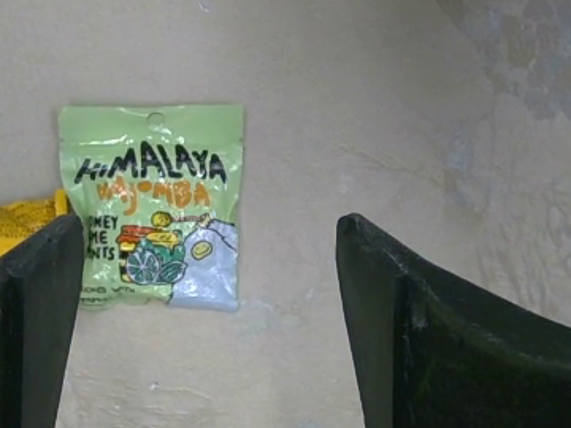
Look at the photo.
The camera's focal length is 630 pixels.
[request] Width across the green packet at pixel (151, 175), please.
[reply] Around 7.8 centimeters
